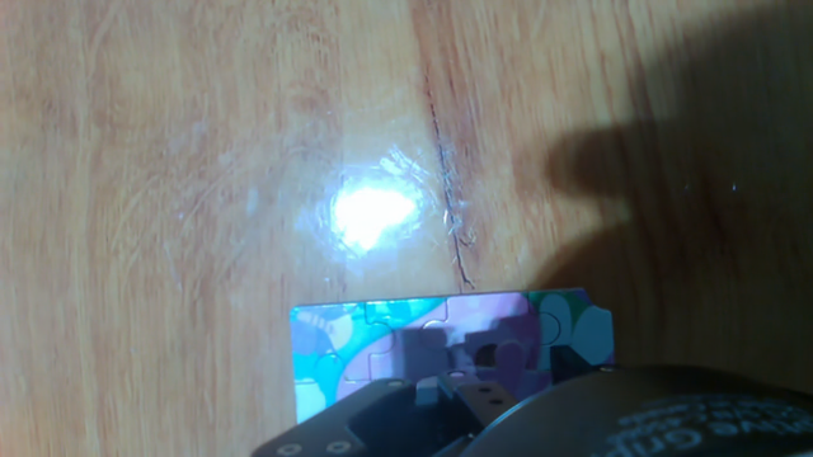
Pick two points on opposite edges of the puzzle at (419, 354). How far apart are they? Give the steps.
Physical span ≈ 12.0 cm
Opposite edges: (294, 364), (612, 341)
Apparent span = sqrt((612 - 294)^2 + (364 - 341)^2) = 319 px
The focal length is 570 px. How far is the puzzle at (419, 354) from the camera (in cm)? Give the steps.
Distance = focal length * physical span / apparent span = 570 * 12.0 / 319 = 21.4 cm
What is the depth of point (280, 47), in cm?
22.0
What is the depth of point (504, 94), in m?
0.214
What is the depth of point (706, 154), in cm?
20.9
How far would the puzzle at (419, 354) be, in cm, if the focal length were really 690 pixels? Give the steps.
Distance = focal length * physical span / apparent span = 690 * 12.0 / 319 = 26.0 cm
